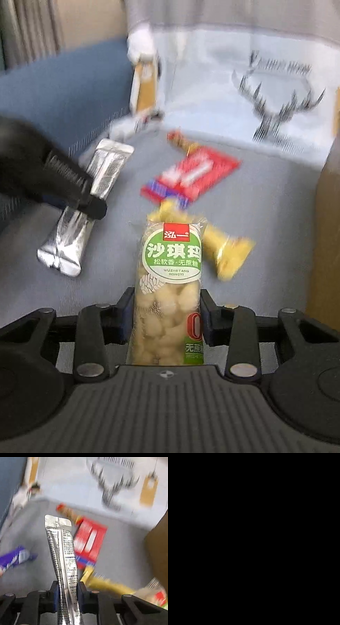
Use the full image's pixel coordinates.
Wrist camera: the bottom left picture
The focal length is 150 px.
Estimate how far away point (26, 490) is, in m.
0.37
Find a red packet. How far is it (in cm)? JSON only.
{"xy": [89, 541], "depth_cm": 30.9}
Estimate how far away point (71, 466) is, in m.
0.42
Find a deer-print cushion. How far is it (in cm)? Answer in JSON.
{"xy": [113, 475], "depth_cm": 44.4}
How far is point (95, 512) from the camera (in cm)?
38.8
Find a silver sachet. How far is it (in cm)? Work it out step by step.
Pixel: (60, 545)
Edge pixels: (54, 571), (77, 568)
Apparent size = sqrt((77 - 54)^2 + (571 - 568)^2) = 23 px
Real size: about 2.5 cm
Distance from the camera = focal length * real size / apparent size = 150 * 2.5 / 23 = 16.3 cm
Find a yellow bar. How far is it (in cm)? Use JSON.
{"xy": [105, 585], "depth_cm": 23.6}
